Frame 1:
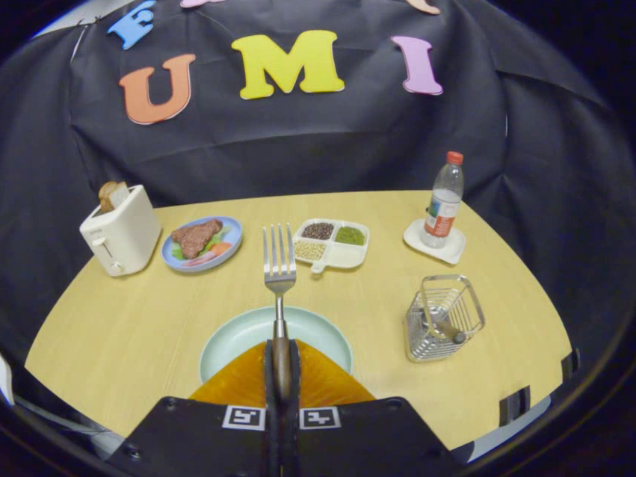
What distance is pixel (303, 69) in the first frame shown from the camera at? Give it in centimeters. 61.5
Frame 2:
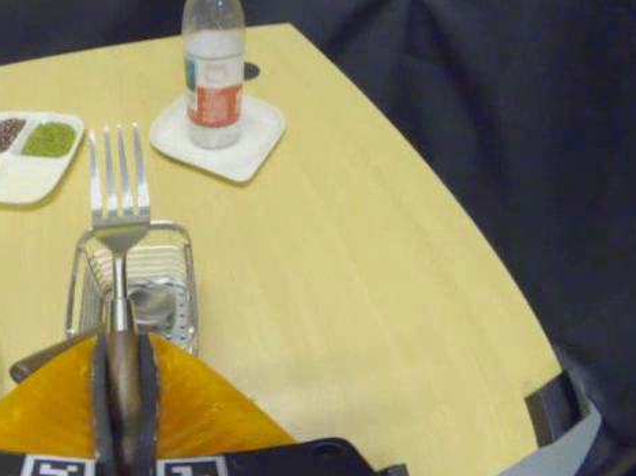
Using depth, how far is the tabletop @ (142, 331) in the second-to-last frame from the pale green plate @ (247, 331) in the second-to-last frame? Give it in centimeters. 19.5
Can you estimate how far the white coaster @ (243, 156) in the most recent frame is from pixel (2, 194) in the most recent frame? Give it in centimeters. 26.0
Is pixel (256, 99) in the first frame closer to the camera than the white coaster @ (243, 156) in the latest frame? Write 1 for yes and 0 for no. 0
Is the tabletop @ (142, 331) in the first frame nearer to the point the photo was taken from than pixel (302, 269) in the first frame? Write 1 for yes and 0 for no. 1
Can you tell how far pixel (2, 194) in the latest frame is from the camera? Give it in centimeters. 35.8
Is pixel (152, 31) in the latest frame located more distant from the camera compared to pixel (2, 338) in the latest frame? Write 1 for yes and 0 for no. 1
